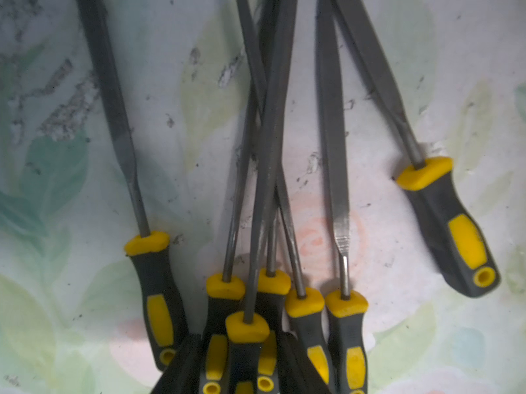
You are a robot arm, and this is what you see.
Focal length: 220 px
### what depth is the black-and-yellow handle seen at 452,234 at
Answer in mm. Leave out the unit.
84

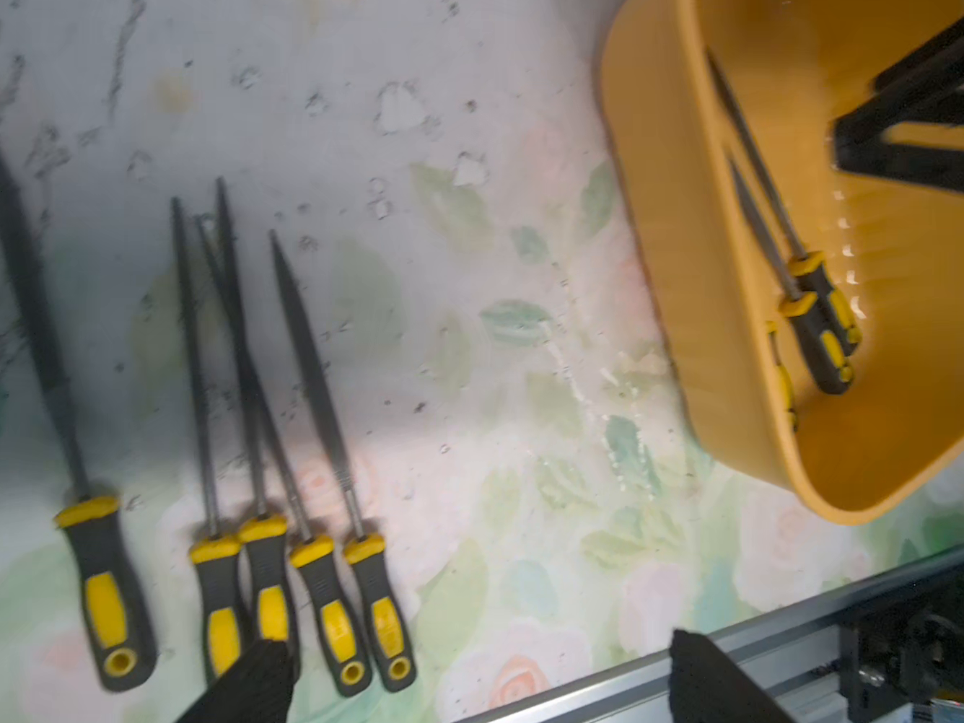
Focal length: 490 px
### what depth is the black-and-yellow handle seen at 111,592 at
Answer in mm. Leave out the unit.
158

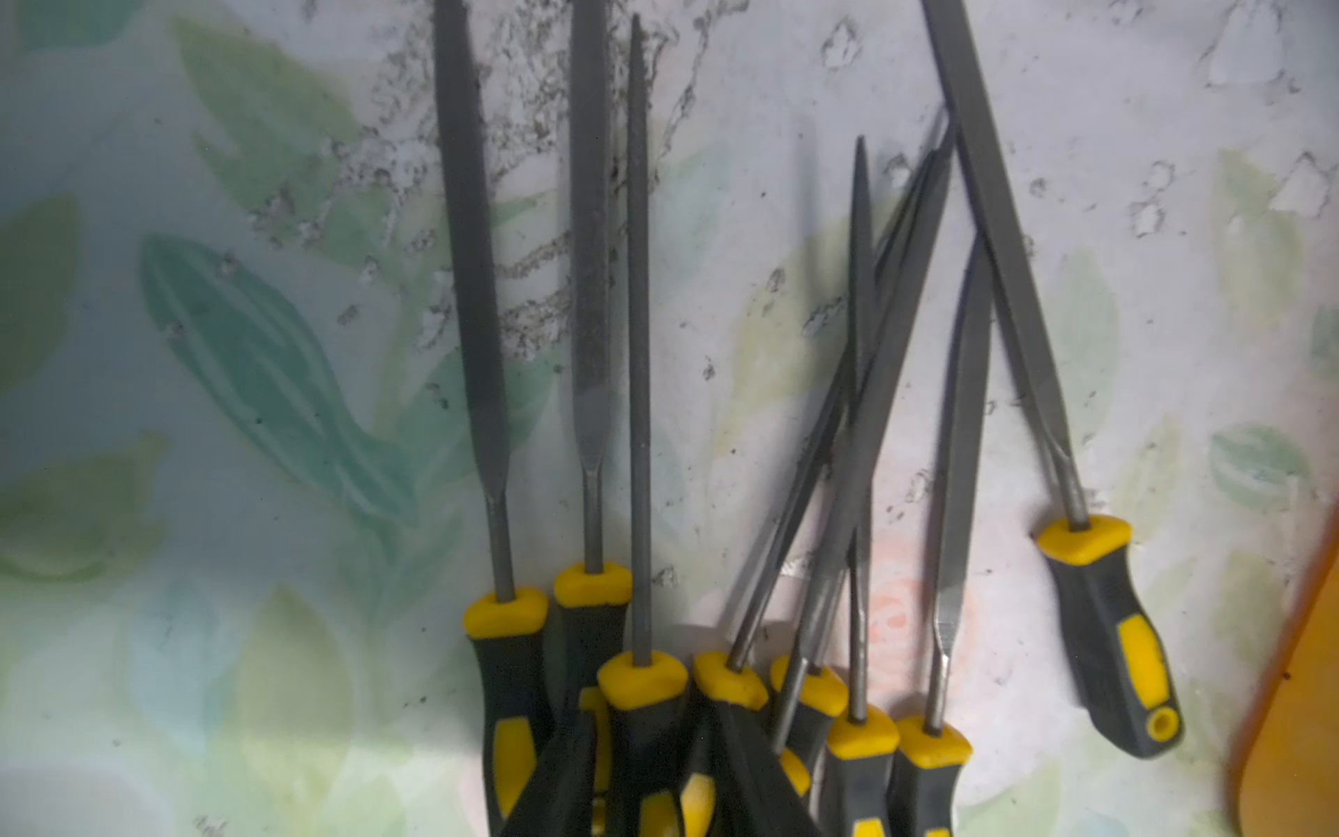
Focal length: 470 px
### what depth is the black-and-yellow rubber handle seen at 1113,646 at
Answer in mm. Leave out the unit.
110

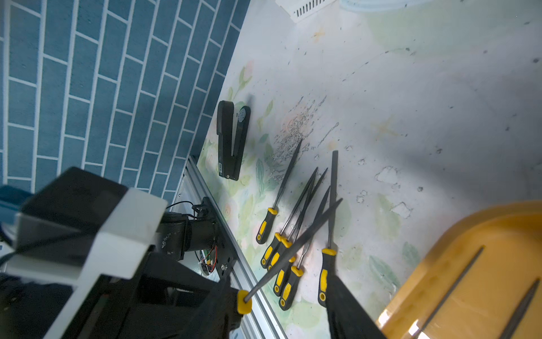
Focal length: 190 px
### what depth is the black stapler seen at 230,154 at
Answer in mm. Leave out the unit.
398

